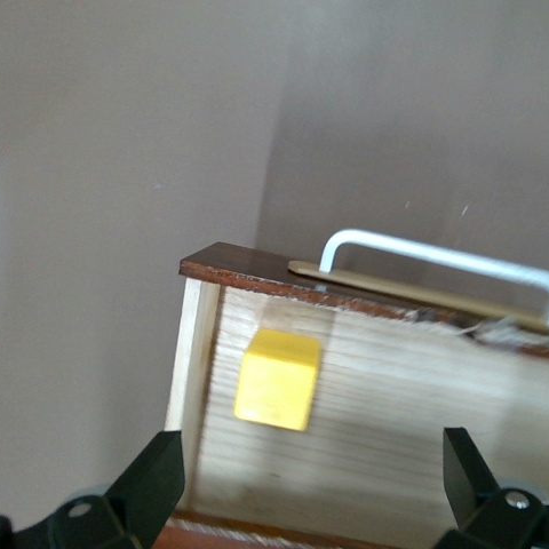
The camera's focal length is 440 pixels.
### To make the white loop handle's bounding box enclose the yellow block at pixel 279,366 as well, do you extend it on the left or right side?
left

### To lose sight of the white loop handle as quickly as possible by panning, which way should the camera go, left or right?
left

